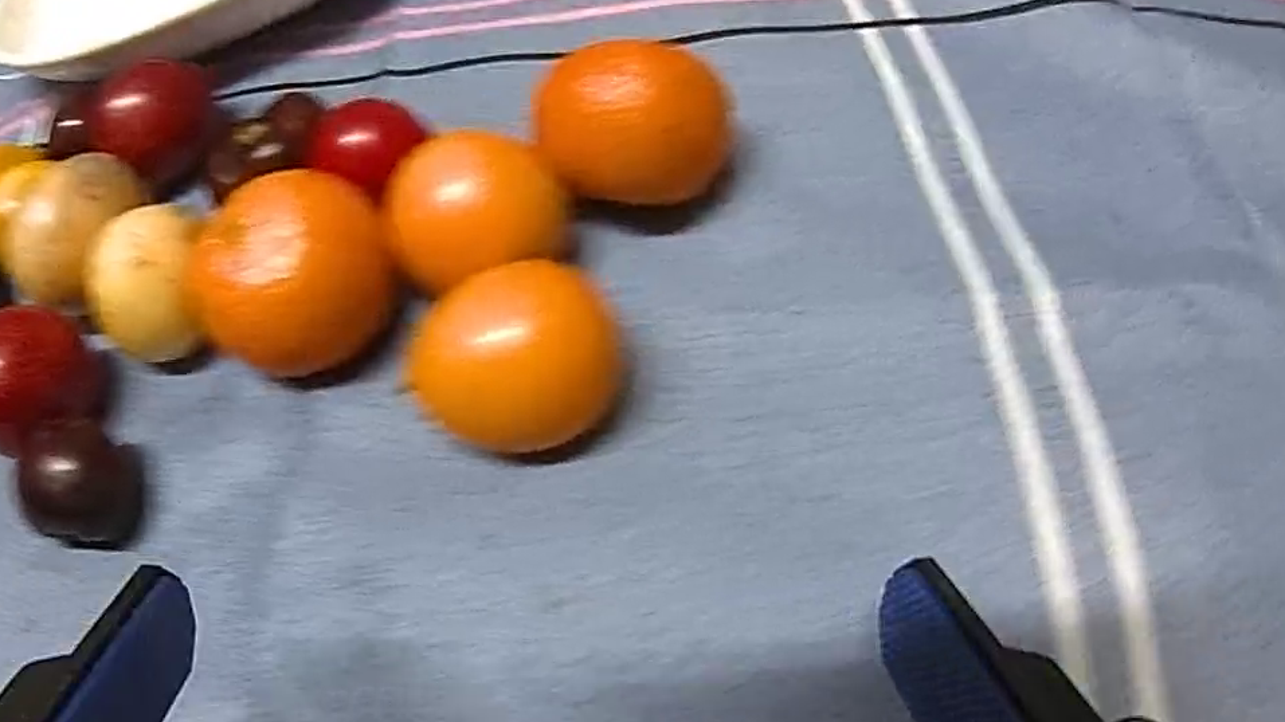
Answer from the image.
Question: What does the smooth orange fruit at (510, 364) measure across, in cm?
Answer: Looks like 3.8 centimetres.

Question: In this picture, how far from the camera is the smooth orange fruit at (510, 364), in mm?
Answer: 142 millimetres, roughly.

